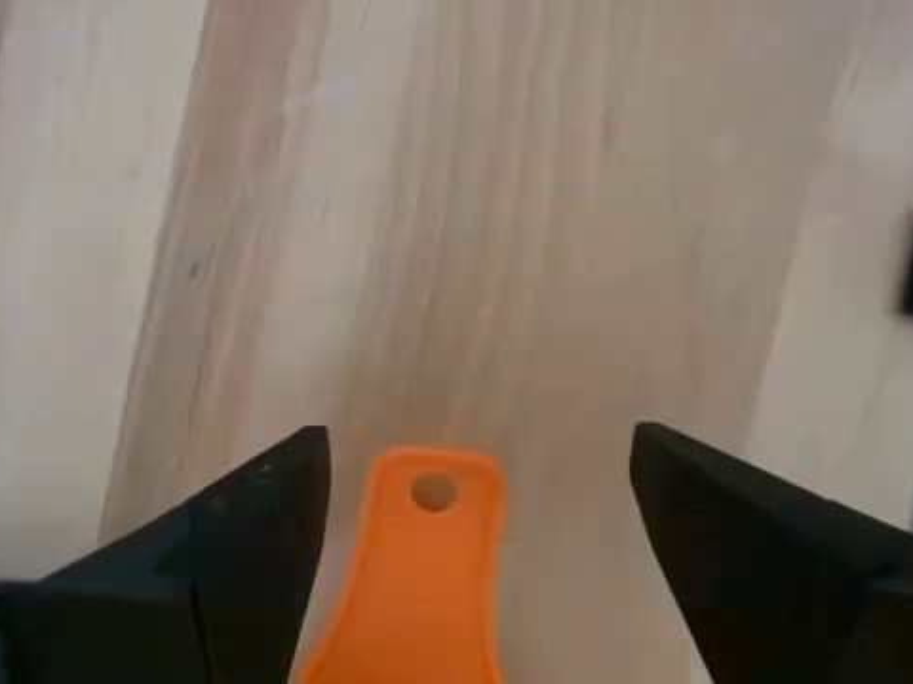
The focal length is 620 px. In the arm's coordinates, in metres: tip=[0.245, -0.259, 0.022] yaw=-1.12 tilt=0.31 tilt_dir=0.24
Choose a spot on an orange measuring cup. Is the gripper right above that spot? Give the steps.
Orange measuring cup: at (411, 570)
Going straight down, the gripper lands at: (459, 427)
Gap right in the image ≈ -0.011 m
Gap up in the image ≈ -0.029 m
Image right, in the arm's axes = (cos(yaw), sin(yaw)) = (cos(-1.12), sin(-1.12)) = (0.436, -0.900)
Image up, in the arm's axes = (-sin(yaw), cos(yaw)) = (0.900, 0.436)
Move = gap right × image right + gap up × image up = -0.011 × (0.436, -0.900) + (-0.029) × (0.900, 0.436) = (-0.031, -0.003) m
Target = tip + move = (0.245, -0.259) + (-0.031, -0.003) = (0.214, -0.262) m
Length of the move = √((-0.031)² + (-0.003)²) = 0.031 m
Lined up (within 0.02 m)? 0.031 ≥ 0.02, so no
